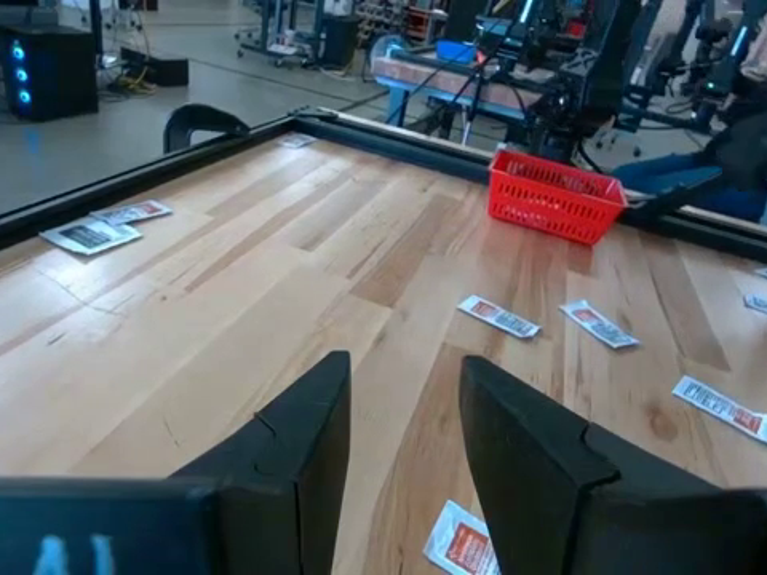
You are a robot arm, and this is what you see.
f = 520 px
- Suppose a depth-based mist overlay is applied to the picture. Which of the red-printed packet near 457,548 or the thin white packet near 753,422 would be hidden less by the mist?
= the red-printed packet
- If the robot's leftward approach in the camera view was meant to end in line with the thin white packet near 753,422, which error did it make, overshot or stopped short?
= overshot
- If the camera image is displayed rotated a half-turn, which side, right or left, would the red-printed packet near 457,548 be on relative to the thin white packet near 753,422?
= right
